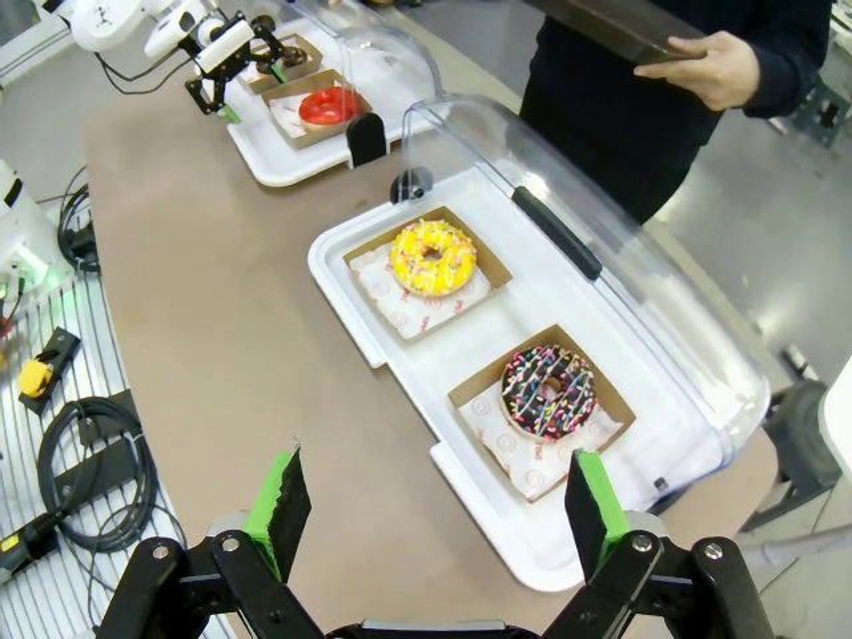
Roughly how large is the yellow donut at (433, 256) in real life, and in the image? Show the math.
True size ≈ 9.2 cm
Edges: (390, 256), (474, 261)
Size in pixels = sqrt((474 - 390)^2 + (261 - 256)^2) = 84 px
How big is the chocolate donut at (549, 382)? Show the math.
True size ≈ 9.3 cm
Edges: (542, 345), (555, 440)
Size in pixels = sqrt((555 - 542)^2 + (440 - 345)^2) = 96 px
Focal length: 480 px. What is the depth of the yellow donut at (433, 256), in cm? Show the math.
Depth = focal length * true size / size in pixels = 480 * 9.2 / 84 = 52.6 cm
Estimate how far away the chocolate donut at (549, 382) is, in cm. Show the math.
Depth = focal length * true size / size in pixels = 480 * 9.3 / 96 = 46.5 cm
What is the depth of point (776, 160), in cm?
212.7
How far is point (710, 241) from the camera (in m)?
1.79
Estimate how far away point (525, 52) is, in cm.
238.1
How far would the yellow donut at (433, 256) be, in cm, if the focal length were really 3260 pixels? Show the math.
Depth = focal length * true size / size in pixels = 3260 * 9.2 / 84 = 357.0 cm
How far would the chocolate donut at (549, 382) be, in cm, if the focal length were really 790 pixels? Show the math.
Depth = focal length * true size / size in pixels = 790 * 9.3 / 96 = 76.5 cm
